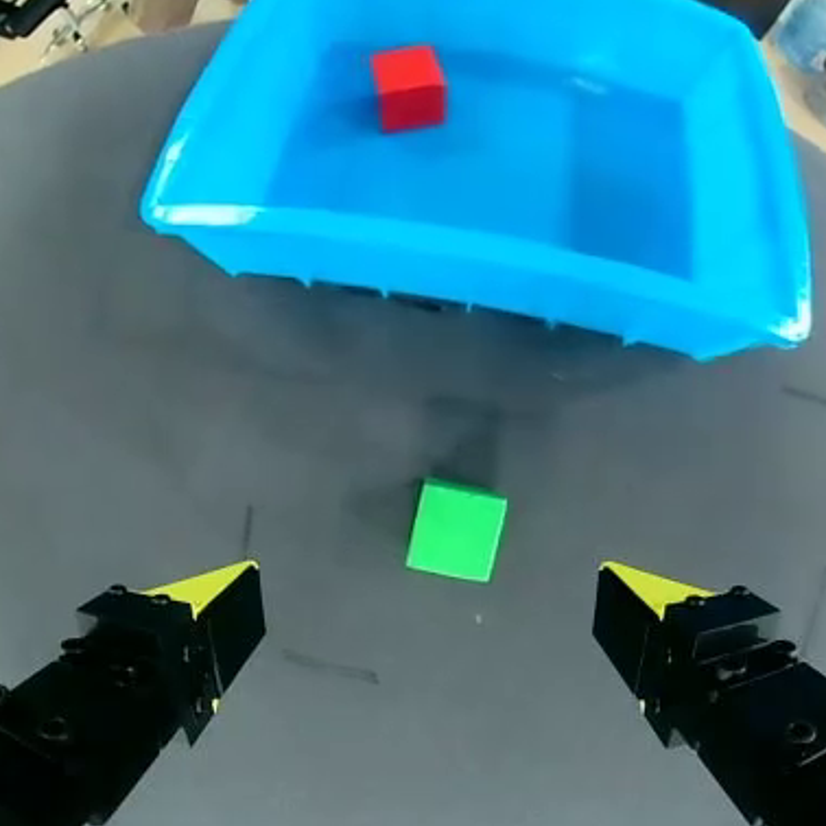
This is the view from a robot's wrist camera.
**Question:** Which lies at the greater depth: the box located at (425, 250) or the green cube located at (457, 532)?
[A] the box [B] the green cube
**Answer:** B

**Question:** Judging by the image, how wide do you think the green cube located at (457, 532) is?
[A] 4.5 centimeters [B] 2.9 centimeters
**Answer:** B

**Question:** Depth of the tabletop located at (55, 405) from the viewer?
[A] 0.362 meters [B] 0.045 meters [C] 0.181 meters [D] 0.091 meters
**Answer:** C

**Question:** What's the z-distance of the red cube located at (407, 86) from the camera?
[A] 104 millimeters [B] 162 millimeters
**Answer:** B

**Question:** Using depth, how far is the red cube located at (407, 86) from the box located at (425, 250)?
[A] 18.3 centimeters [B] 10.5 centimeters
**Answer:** B

